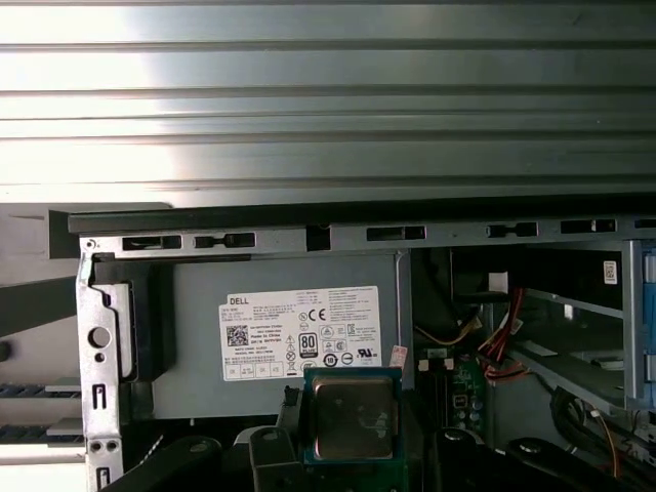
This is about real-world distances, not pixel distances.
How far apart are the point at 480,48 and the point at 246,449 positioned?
371mm

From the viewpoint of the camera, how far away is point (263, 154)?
351mm

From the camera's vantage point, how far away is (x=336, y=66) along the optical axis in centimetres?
35.0

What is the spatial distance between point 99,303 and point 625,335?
0.250m

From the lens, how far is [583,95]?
0.356 meters

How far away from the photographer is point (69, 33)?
1.127ft

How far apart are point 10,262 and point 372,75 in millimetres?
350

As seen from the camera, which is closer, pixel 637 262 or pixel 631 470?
pixel 637 262

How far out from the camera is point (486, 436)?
35.0 cm

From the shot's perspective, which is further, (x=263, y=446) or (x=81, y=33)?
(x=81, y=33)

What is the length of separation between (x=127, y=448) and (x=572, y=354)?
299mm

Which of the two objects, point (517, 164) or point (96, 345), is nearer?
point (96, 345)

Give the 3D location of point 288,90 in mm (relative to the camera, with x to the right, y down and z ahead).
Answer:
(-34, -139, 350)

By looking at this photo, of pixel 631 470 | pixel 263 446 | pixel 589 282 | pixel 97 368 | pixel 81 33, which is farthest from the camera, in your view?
pixel 81 33

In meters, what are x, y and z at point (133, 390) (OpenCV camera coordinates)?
(-0.094, 0.067, 0.194)

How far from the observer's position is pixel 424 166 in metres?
0.355

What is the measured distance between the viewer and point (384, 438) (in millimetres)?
152

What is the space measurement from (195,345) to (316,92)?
24.6 cm

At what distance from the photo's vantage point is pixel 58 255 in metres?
0.314

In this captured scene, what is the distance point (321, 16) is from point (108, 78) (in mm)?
192

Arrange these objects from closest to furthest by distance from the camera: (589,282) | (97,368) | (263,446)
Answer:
(263,446) → (97,368) → (589,282)

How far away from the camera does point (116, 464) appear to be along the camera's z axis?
7.12 inches

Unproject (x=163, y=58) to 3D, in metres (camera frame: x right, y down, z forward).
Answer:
(-0.142, -0.166, 0.346)
